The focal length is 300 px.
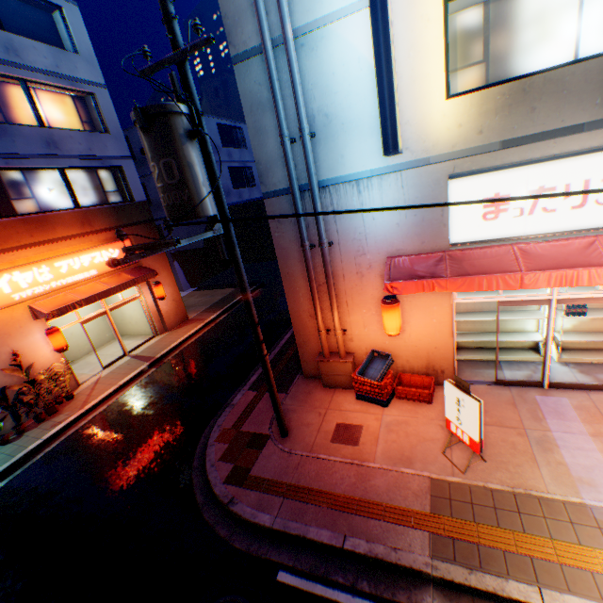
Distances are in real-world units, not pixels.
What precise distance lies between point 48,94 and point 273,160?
11604 mm

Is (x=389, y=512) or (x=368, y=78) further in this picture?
(x=368, y=78)

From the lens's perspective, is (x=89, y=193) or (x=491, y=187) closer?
(x=491, y=187)

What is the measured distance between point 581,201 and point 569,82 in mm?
2141

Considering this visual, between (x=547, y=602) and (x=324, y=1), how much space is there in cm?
1050

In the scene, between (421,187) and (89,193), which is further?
(89,193)

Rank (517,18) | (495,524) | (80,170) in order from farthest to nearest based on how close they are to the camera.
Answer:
(80,170) > (517,18) > (495,524)

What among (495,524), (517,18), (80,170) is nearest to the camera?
(495,524)

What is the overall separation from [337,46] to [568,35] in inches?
171

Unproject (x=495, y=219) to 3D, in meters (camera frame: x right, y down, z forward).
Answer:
(4.21, -1.79, 6.55)

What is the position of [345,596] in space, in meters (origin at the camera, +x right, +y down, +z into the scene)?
(0.68, 4.56, 4.65)

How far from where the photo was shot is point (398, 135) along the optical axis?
5.70m

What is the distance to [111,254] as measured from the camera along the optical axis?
13.7 metres

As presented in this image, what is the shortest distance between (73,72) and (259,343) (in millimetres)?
14614

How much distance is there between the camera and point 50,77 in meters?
11.7

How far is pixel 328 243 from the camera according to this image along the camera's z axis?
303 inches

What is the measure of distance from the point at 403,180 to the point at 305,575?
774cm

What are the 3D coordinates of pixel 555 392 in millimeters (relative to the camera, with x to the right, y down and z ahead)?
(6145, 2200, 7297)

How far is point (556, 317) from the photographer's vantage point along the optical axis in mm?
8336

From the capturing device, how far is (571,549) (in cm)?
447

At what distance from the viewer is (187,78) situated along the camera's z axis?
5031 millimetres

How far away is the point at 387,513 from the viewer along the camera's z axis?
547 cm

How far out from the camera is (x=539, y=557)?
4.47 m
